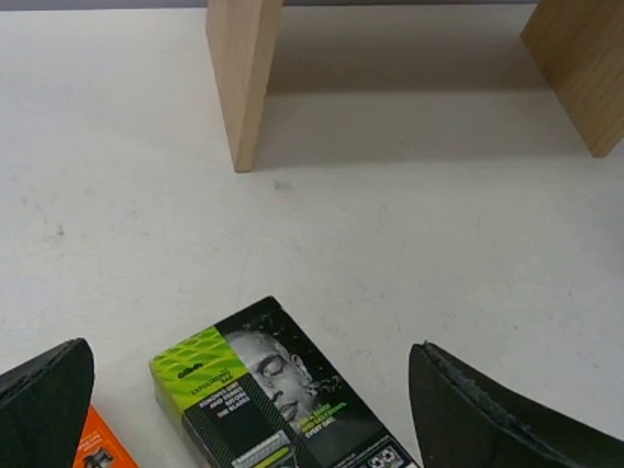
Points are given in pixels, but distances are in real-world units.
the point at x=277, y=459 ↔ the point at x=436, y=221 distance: 29.6 cm
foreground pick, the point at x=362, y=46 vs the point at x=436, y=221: the point at x=436, y=221
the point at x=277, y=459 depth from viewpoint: 33.1 cm
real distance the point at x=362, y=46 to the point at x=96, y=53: 28.7 cm
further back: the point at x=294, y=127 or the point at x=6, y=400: the point at x=294, y=127
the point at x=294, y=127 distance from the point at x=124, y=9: 23.2 cm
